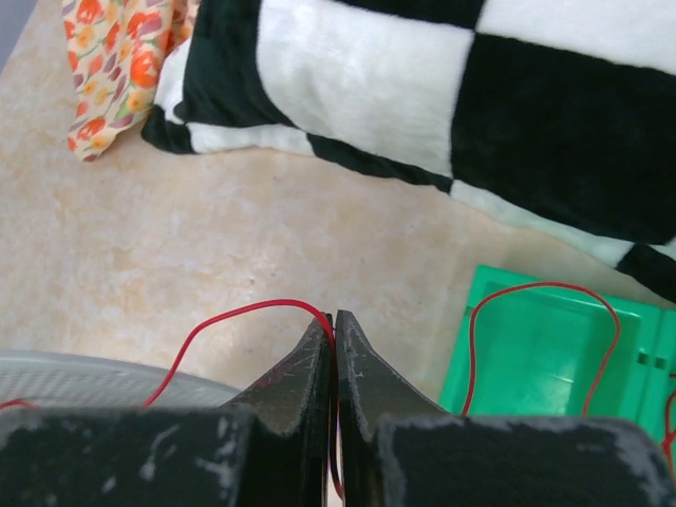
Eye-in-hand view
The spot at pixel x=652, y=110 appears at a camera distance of 233 mm.
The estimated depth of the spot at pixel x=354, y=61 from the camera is 294 mm.
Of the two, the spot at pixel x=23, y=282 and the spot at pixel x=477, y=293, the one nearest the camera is the spot at pixel x=477, y=293.
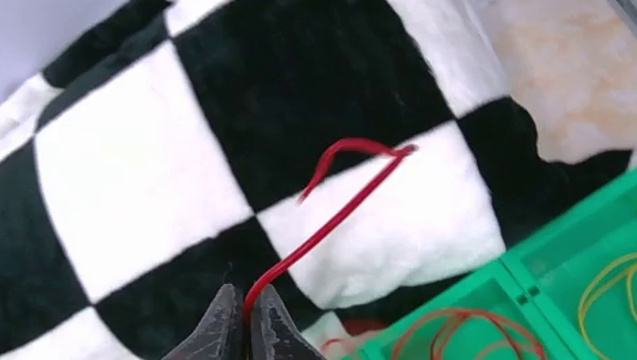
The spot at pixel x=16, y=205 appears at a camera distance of 461 mm.
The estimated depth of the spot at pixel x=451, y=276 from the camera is 453 mm.
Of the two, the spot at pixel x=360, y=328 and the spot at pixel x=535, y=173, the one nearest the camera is the spot at pixel x=535, y=173.
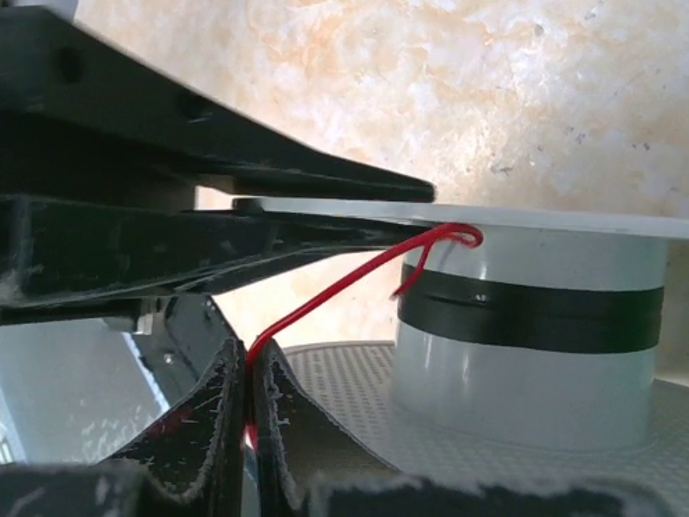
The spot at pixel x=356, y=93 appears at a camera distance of 383 mm.
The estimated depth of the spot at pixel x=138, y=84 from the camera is 130 mm.
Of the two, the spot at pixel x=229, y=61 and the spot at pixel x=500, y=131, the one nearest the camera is the spot at pixel x=500, y=131.
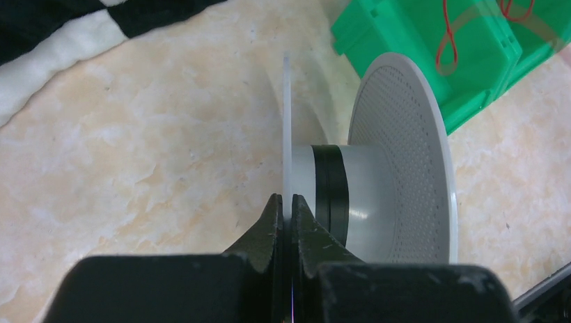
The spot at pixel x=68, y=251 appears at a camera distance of 264 mm.
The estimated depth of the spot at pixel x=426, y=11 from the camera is 333 mm.
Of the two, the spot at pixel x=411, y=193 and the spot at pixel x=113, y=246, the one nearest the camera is the spot at pixel x=411, y=193.
